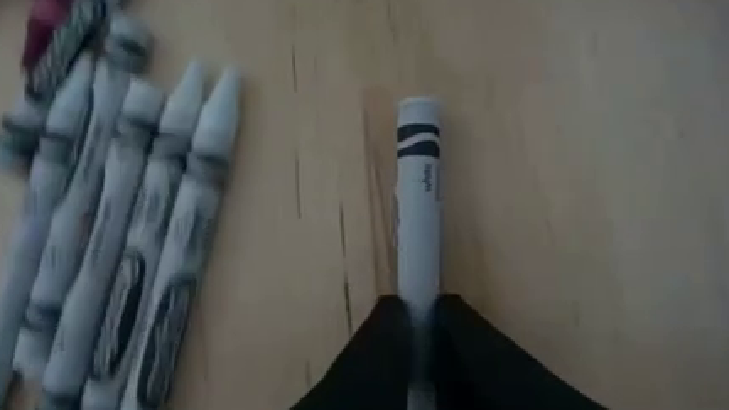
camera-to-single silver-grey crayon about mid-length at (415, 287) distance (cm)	10.5
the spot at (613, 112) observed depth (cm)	11.2
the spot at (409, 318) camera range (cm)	10.0
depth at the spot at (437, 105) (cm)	11.5
